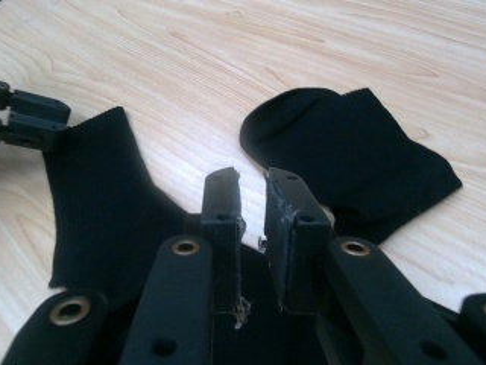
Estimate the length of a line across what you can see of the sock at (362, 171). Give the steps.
Real size ≈ 12.6 cm
Opposite edges: (279, 95), (412, 217)
Apparent size = sqrt((412 - 279)^2 + (217 - 95)^2) = 180 px
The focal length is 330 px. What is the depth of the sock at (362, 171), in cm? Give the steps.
Depth = focal length * real size / apparent size = 330 * 12.6 / 180 = 23.1 cm
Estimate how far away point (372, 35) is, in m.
0.299
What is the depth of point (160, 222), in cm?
22.0
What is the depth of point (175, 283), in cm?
6.1
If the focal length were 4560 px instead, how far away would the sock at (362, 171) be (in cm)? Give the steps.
Depth = focal length * real size / apparent size = 4560 * 12.6 / 180 = 319.2 cm
